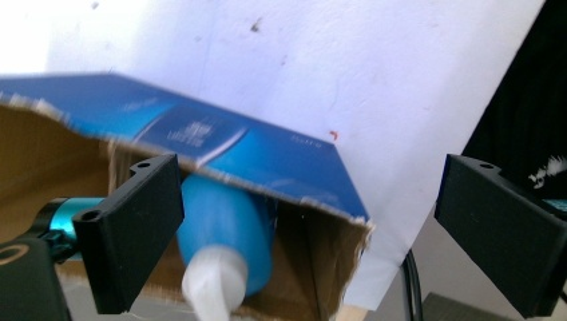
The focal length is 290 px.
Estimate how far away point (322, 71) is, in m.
0.297
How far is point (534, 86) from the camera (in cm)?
35.4
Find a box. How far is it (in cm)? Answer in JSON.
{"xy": [119, 122], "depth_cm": 17.3}
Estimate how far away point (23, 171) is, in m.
0.225
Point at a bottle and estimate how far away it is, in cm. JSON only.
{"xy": [225, 232], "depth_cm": 15.9}
